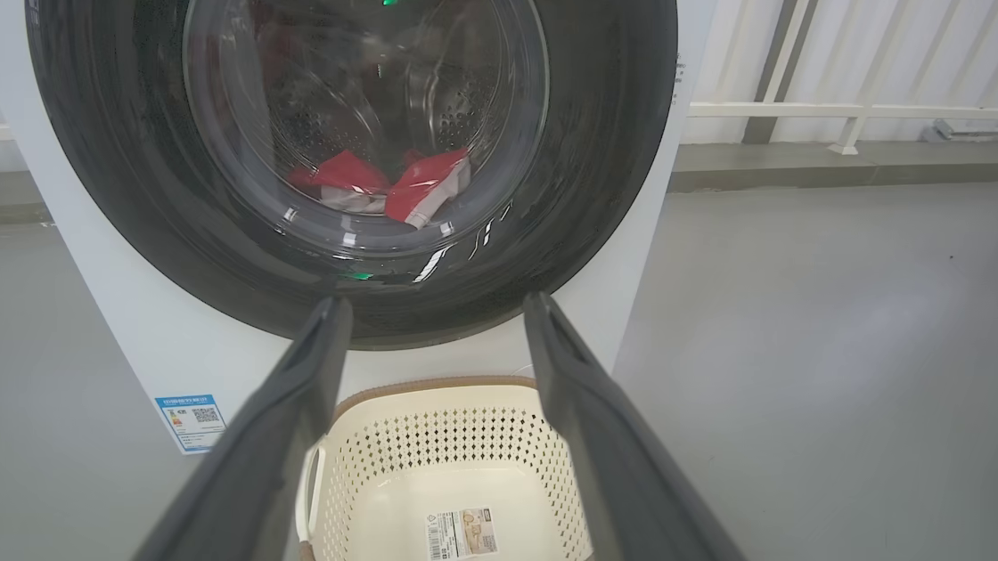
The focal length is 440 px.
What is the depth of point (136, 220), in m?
0.372
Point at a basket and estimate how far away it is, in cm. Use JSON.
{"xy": [437, 473], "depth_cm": 57.6}
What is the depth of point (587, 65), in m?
0.351
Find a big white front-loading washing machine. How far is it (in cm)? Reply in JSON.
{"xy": [220, 52], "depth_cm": 37.2}
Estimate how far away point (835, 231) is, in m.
1.089
